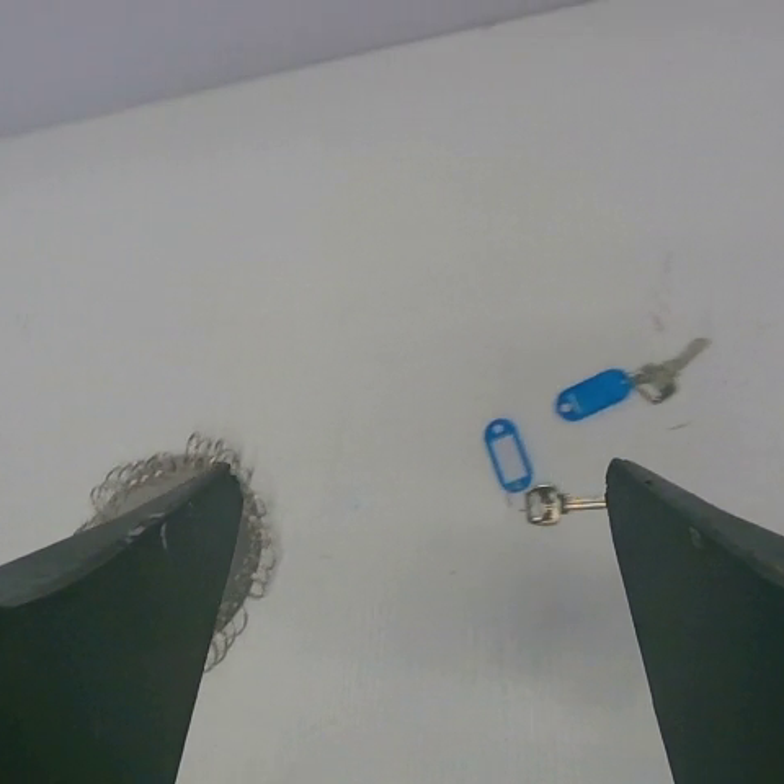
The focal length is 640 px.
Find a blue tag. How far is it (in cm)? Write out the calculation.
Location: (508, 453)
Endpoints: (496, 419), (520, 492)
Apparent span = sqrt((520 - 496)^2 + (492 - 419)^2) = 77 px
Real span: about 4.9 cm
Depth = focal length * real span / apparent span = 640 * 4.9 / 77 = 40.7 cm
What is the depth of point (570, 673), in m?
0.35
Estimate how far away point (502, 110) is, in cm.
49.4
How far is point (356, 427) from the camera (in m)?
0.44
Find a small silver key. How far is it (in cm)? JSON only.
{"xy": [544, 502], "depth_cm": 38.3}
